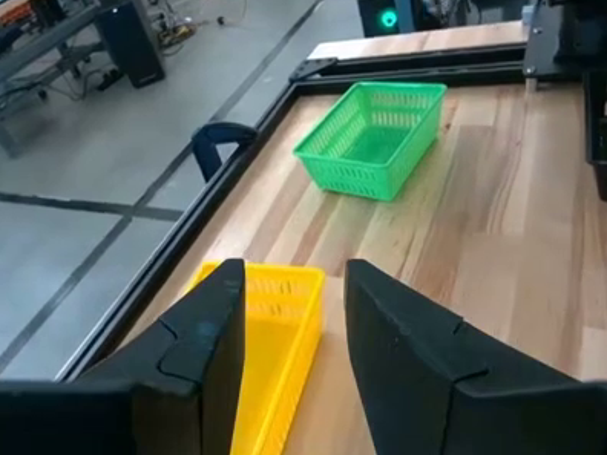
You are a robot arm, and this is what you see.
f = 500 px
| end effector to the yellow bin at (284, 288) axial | 256 millimetres. |
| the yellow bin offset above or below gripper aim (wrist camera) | Down 150 millimetres. |
